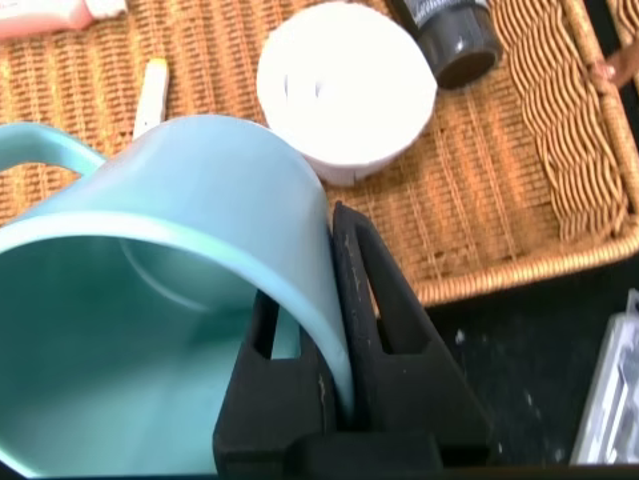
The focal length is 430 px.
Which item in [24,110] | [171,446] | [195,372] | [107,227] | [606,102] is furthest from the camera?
[24,110]

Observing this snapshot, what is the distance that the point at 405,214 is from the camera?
0.28m

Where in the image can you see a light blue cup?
(121, 267)

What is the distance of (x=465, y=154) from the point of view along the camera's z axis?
295 millimetres

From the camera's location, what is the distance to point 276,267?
70mm

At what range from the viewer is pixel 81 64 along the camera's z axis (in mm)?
274

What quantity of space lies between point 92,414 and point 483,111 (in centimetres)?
29.2

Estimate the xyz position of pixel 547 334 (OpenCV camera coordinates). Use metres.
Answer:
(0.146, 0.060, 0.287)

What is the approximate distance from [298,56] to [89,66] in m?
0.14

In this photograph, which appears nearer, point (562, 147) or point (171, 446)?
point (171, 446)

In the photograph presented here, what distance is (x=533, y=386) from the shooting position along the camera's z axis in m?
0.28

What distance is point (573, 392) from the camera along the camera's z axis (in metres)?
0.28

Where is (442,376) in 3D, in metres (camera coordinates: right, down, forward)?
(0.020, 0.023, 0.073)

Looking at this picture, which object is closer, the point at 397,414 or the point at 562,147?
the point at 397,414

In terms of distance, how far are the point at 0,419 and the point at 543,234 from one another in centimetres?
30.1

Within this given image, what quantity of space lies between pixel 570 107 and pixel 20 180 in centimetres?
34.0

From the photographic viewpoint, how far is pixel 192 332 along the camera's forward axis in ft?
0.47

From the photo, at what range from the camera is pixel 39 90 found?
0.879 feet
